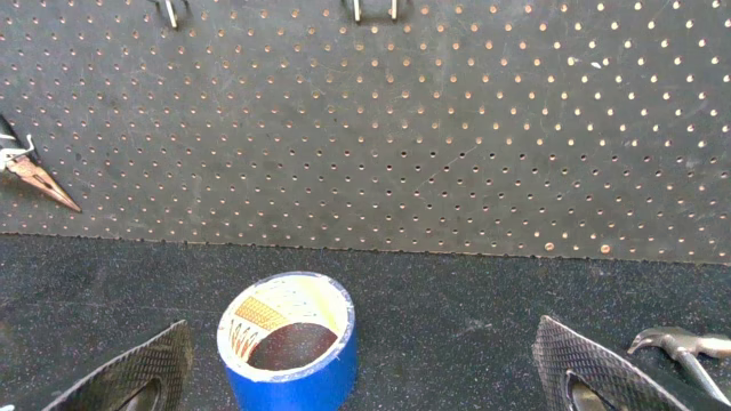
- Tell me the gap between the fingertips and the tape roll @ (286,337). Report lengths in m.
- Estimated at 0.211 m.
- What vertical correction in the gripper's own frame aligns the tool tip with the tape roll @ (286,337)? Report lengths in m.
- It's 0.151 m down.
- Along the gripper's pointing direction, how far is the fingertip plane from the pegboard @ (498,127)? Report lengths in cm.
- 24.1 cm along the approach axis.
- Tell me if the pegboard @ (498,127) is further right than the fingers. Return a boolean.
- true
